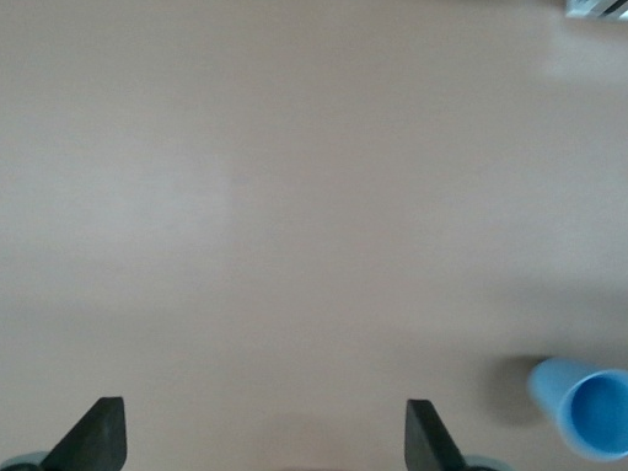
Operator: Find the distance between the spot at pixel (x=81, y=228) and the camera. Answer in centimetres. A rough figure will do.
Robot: 58 centimetres.
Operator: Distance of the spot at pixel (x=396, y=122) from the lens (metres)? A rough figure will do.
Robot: It's about 0.56 metres away.
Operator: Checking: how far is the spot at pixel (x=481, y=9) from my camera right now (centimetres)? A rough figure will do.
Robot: Looks like 56 centimetres.
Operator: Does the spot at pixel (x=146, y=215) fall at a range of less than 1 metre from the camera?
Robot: yes
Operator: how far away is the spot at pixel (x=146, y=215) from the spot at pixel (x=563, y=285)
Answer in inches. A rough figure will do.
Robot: Roughly 20 inches in a straight line.
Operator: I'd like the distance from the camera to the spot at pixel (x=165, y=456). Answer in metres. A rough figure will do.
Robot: About 0.57 metres.
